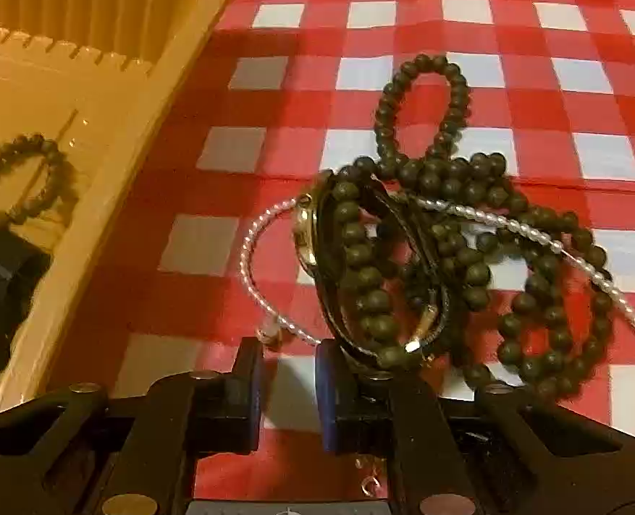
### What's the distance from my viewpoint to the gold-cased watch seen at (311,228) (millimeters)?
approx. 168 mm

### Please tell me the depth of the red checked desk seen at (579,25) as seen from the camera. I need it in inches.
approx. 10.0 in

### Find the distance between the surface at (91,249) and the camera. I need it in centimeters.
approx. 14.6 cm

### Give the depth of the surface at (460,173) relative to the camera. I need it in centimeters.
approx. 18.6 cm

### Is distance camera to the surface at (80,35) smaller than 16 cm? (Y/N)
N

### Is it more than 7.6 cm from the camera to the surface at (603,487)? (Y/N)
N

